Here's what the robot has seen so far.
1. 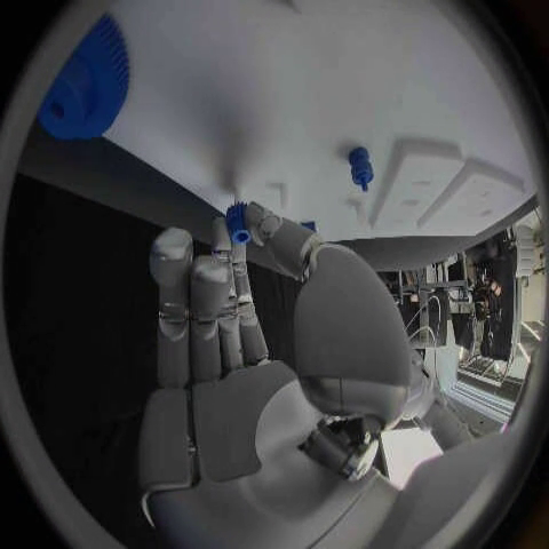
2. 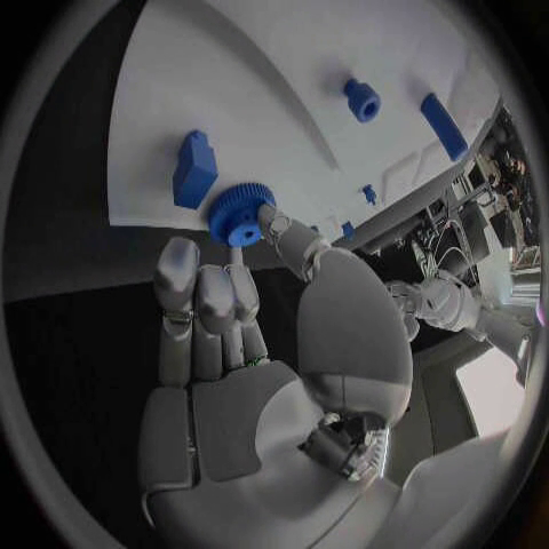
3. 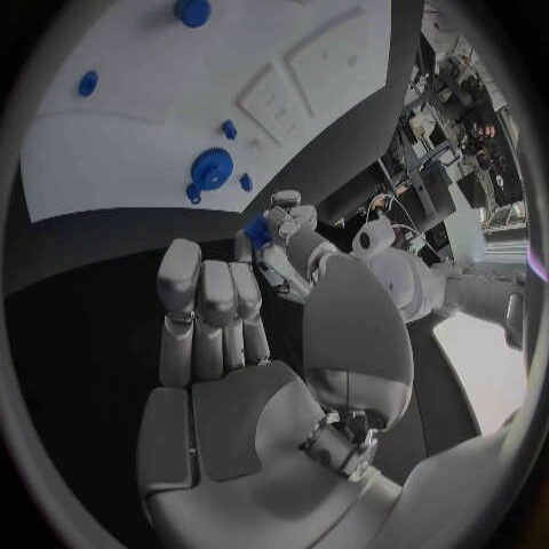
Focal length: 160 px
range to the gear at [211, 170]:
17.5 centimetres
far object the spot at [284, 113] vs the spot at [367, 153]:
The spot at [367, 153]
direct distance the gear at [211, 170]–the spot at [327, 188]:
51.2 centimetres
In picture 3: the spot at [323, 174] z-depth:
41.7 centimetres
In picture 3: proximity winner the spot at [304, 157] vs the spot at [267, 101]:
The spot at [267, 101]
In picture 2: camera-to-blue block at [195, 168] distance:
5.2 centimetres
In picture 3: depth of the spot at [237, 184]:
26.4 centimetres
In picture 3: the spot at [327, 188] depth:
55.2 centimetres
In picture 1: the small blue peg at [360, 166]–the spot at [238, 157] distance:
7.8 centimetres
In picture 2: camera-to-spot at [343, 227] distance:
26.6 centimetres
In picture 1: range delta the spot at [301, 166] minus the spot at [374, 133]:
3.6 centimetres
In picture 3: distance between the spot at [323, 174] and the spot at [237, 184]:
29.1 centimetres
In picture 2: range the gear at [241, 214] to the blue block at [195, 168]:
6.1 centimetres
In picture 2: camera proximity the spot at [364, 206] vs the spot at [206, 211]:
The spot at [206, 211]
